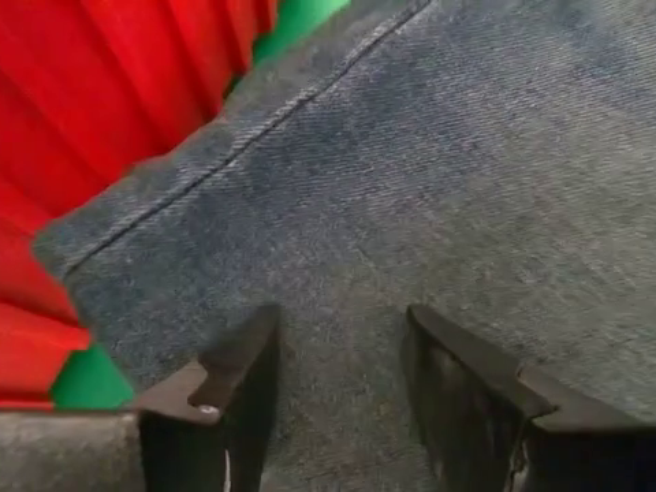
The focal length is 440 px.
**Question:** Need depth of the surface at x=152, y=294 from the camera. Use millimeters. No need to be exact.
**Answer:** 109 mm

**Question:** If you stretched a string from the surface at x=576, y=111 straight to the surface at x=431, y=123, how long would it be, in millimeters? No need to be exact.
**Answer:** 42 mm

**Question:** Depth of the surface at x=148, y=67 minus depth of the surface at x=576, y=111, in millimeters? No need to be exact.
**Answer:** 30 mm

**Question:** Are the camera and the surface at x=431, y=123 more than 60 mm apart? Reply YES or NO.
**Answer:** YES

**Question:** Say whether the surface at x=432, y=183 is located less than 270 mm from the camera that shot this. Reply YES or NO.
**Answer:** YES

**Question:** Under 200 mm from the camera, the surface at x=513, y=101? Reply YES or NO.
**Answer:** YES

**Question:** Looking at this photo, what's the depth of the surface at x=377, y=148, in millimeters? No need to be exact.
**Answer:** 124 mm

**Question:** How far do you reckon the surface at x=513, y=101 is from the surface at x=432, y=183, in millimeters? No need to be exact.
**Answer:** 35 mm

